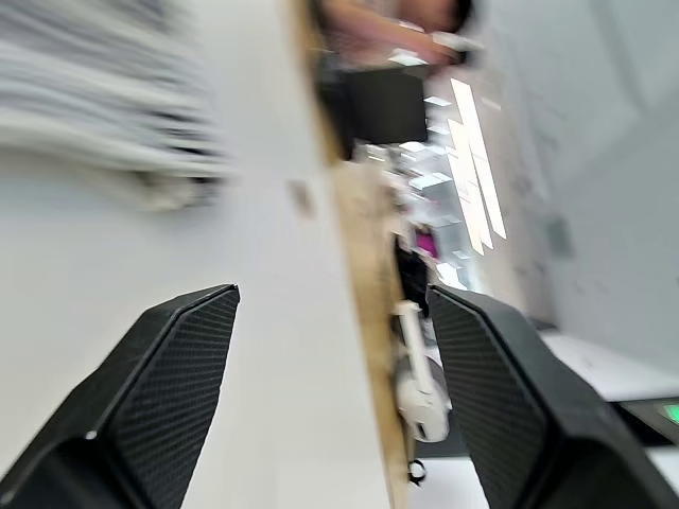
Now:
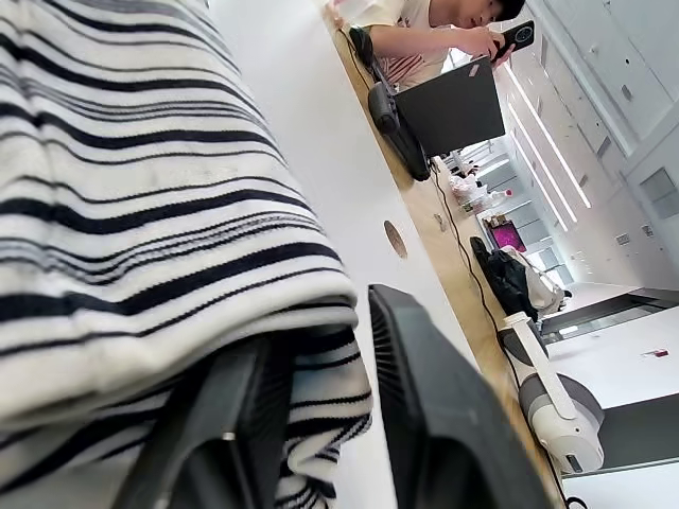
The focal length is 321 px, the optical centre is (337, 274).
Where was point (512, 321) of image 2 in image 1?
[405, 309]
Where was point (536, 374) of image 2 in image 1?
[408, 354]
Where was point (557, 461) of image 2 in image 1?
[410, 428]
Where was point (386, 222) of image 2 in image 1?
[300, 186]
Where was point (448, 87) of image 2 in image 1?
[399, 84]
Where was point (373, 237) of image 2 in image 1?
[280, 187]
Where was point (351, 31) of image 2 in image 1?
out of view
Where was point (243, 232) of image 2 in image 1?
moved
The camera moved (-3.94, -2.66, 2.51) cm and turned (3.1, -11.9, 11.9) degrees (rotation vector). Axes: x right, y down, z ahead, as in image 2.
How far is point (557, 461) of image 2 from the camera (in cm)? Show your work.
In image 1: (410, 428)
Lens distortion: small
Without the rotation = (410, 428) rotated by (-3.1, 11.9, -11.9) degrees = (524, 436)
Disparity in x = 524 - 557 = -33 px
Pixels from centre = 524 - 337 = 187 px
Depth = (focal length × move right - pixels from centre × move ahead) / disparity = (321 × (-3.94) - 187 × 2.51) / (-33) = (-1264.74 - 469.37) / (-33) = -1734.11 / (-33) = 52.5 cm
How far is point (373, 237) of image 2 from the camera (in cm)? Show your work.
In image 1: (280, 187)
Lens distortion: small
Without the rotation = (280, 187) rotated by (-3.1, 11.9, -11.9) degrees = (333, 213)
Disparity in x = 333 - 373 = -40 px
Pixels from centre = 333 - 337 = -4 px
Depth = (focal length × move right - pixels from centre × move ahead) / disparity = (321 × (-3.94) - (-4) × 2.51) / (-40) = (-1264.74 - (-10.04)) / (-40) = -1254.7 / (-40) = 31.4 cm
